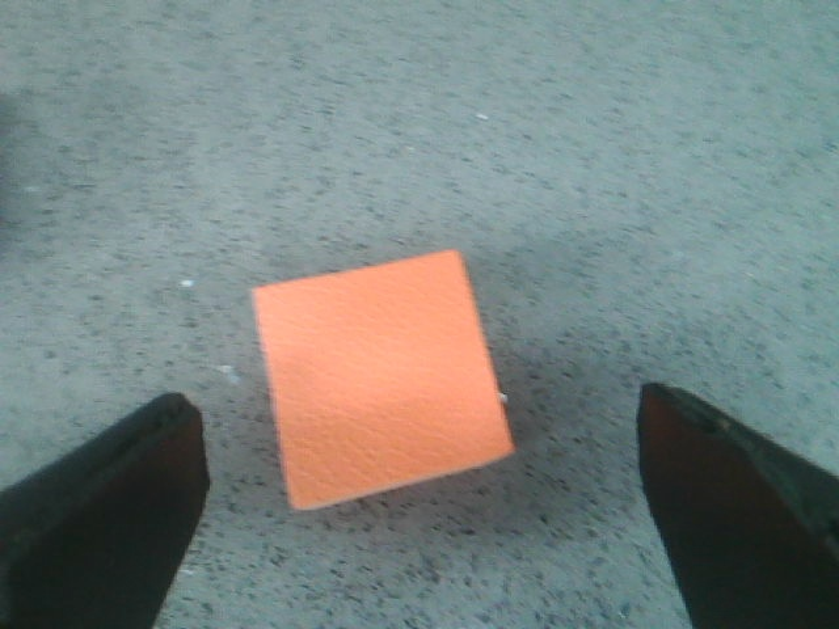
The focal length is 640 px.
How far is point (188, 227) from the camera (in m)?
0.251
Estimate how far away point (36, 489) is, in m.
0.071
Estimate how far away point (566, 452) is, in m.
0.227
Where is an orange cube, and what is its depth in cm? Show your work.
Pixel: (386, 400)
Endpoints: (271, 400), (490, 355)
Size in the image = √((490 - 271)² + (400 - 355)²) = 224 px
True size ≈ 6.1 cm
Depth = focal length · true size / size in the image = 640 · 6.1 / 224 = 17.4 cm
